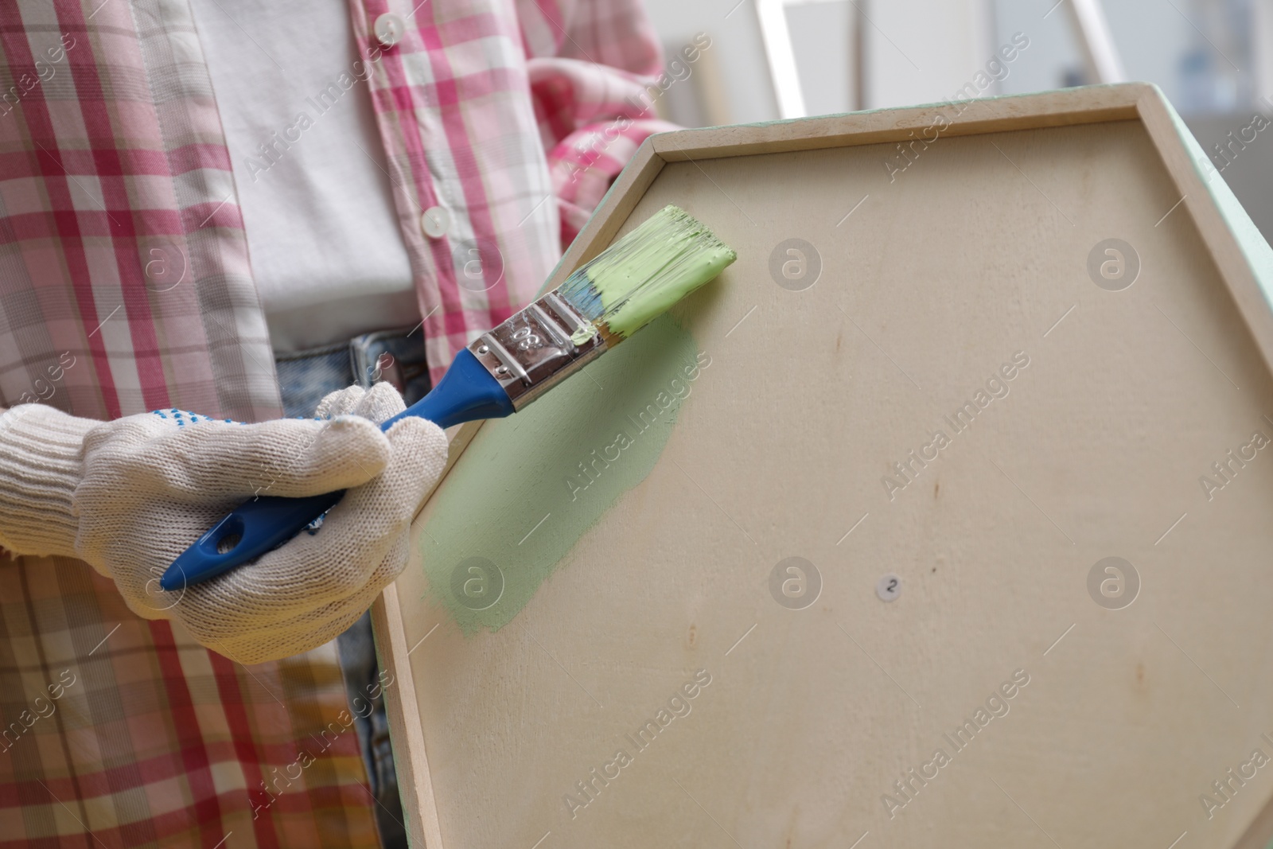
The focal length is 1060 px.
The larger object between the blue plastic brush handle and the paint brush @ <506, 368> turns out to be the paint brush.
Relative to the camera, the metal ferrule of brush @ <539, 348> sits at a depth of 33.4 centimetres.
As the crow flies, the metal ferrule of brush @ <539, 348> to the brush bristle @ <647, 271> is 4.3 centimetres.
